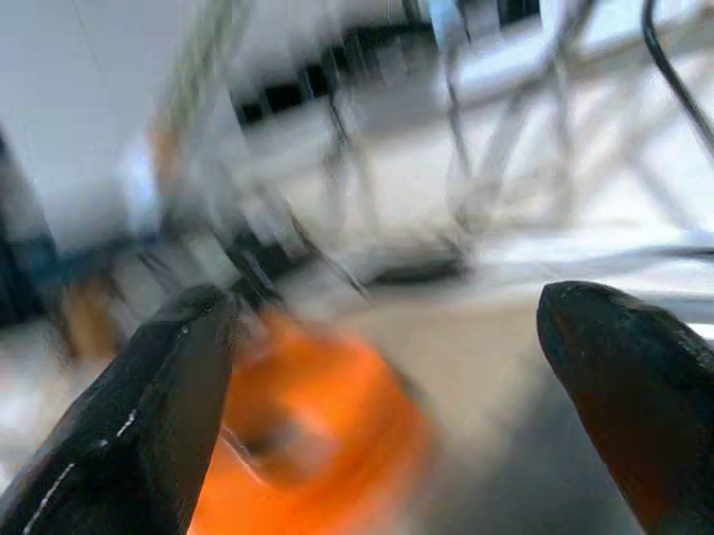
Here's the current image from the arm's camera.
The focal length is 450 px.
Q: Given 0.3 m, is the spot at x=318, y=190 nearer the camera than that? Answer in JSON.
A: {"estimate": false}
Q: How far from the camera would you say the spot at x=675, y=388 is, in meters? Answer in JSON.
A: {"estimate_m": 0.062}
Q: the spot at x=475, y=264 vs the spot at x=639, y=495, which is further away
Answer in JSON.
A: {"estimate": "spot at x=475, y=264"}
Q: Could you check if the spot at x=84, y=401 is closer to the camera than 0.12 m? Answer in JSON.
A: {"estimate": true}
Q: So how much further back is the spot at x=505, y=243 than the spot at x=633, y=182, then, in meters? Answer in JSON.
A: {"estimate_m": 0.111}
